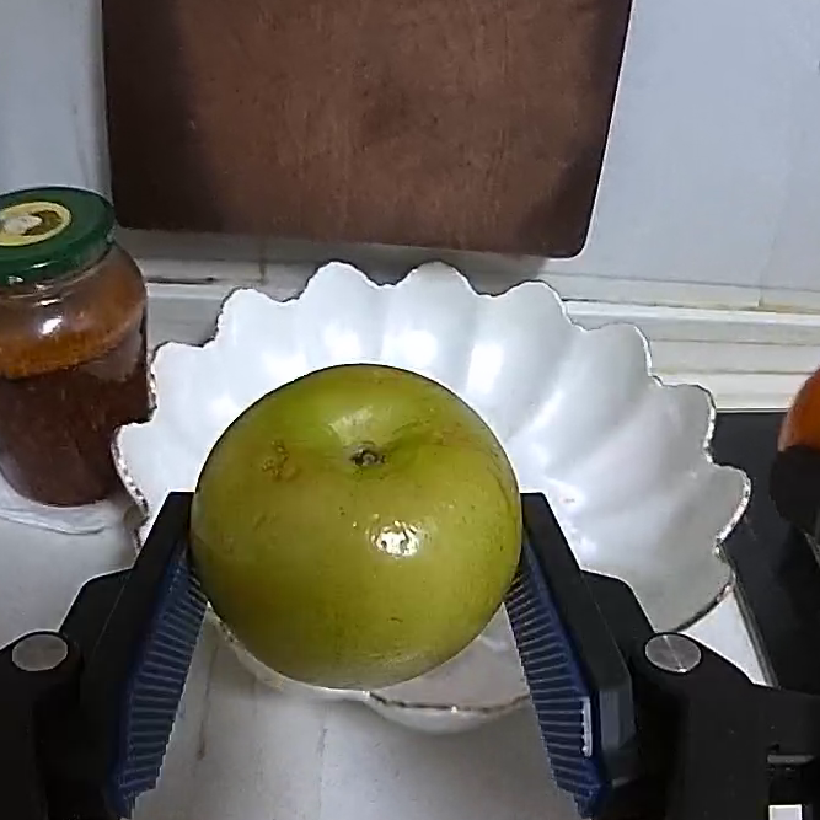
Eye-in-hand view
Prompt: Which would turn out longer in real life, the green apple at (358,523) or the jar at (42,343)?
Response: The jar

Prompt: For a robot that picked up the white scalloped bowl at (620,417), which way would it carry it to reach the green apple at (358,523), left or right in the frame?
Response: Left

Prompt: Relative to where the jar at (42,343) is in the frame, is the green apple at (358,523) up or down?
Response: Down

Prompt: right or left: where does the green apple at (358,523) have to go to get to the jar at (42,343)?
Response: Left

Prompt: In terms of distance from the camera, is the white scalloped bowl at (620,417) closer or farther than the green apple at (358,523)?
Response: Farther

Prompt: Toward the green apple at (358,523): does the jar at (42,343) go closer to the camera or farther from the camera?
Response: Closer

